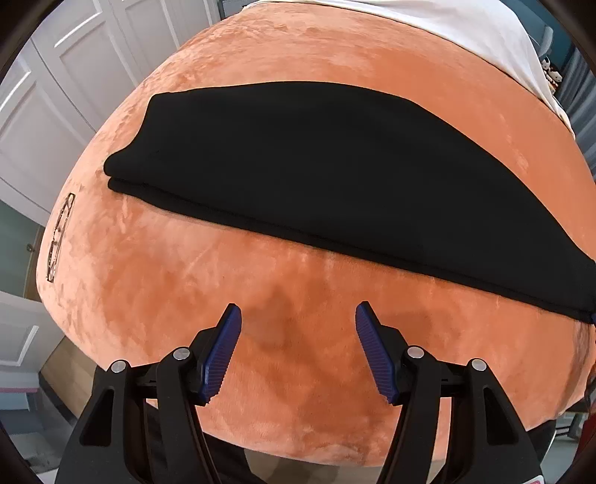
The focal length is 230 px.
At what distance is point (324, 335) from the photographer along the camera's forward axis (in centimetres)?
17.2

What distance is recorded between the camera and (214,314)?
175 millimetres

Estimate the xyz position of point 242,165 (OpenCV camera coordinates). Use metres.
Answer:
(-0.056, -0.082, 0.210)

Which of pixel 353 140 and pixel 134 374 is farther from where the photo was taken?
pixel 353 140

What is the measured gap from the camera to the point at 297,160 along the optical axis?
0.699 feet

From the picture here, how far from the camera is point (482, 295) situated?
0.591 feet

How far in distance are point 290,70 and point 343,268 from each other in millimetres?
330

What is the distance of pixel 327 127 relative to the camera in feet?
0.74

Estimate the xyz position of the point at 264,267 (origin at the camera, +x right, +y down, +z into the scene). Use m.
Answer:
(-0.029, 0.014, 0.190)

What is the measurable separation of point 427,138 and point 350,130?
0.10 m

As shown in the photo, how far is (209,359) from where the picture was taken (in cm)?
7.3

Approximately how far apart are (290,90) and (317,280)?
23.4 cm

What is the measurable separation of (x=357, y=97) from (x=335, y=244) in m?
0.19

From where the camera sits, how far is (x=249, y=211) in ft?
0.65

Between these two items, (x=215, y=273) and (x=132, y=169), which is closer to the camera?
(x=215, y=273)

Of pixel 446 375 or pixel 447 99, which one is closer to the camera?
pixel 446 375

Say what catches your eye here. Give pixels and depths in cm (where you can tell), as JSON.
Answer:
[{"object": "orange plush blanket", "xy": [282, 372], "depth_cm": 16.3}, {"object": "white sheet", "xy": [428, 26]}]

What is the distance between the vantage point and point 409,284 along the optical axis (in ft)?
0.61
